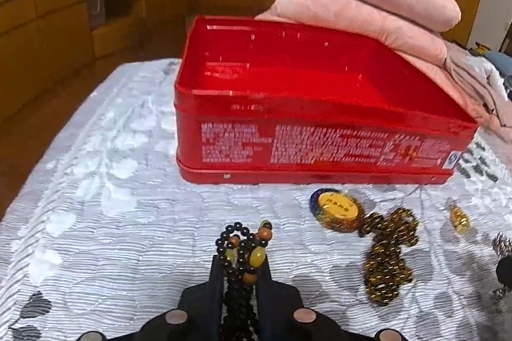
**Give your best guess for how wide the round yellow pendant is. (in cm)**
Width-wise, the round yellow pendant comes in at 3.8 cm.

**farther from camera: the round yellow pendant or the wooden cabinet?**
Comparing the round yellow pendant with the wooden cabinet, the object at greater depth is the wooden cabinet.

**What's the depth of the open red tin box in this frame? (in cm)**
Relative to the camera, the open red tin box sits at a depth of 16.7 cm.

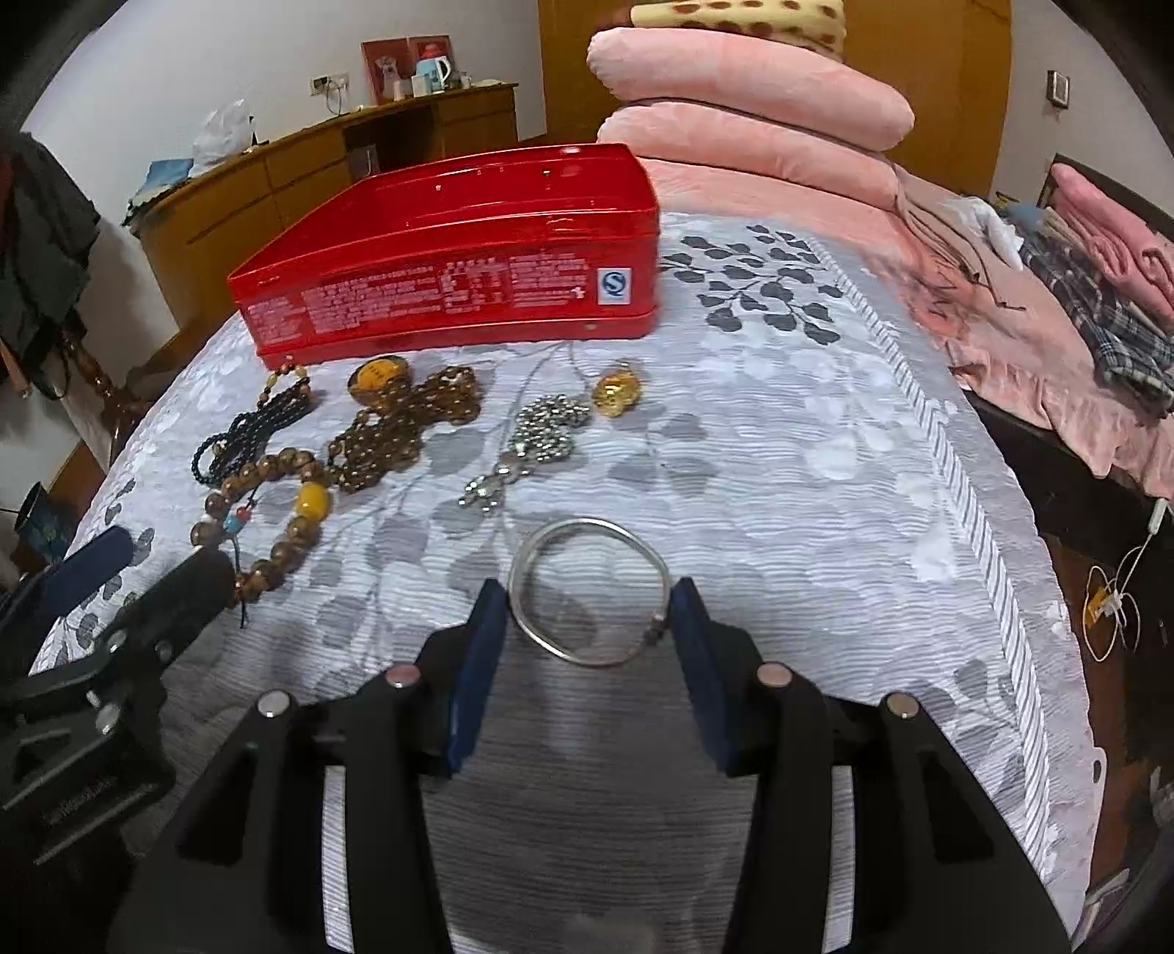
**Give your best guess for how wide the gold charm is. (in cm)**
Width-wise, the gold charm comes in at 2.3 cm.

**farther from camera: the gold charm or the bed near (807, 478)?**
Comparing the gold charm with the bed, the object at greater depth is the gold charm.

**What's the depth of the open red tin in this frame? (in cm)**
Relative to the camera, the open red tin sits at a depth of 18.3 cm.

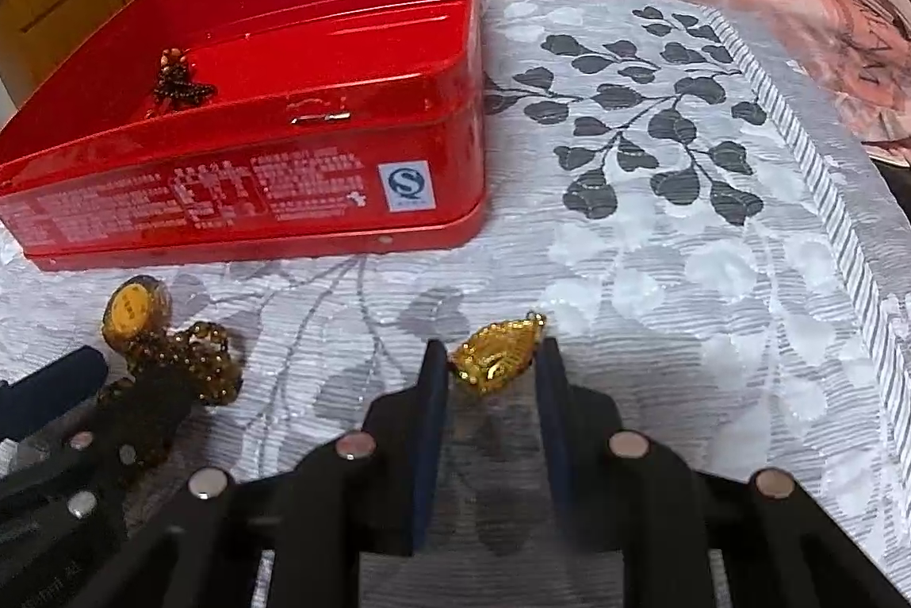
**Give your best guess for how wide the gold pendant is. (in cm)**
Width-wise, the gold pendant comes in at 1.6 cm.

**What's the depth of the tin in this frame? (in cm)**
Relative to the camera, the tin sits at a depth of 14.3 cm.

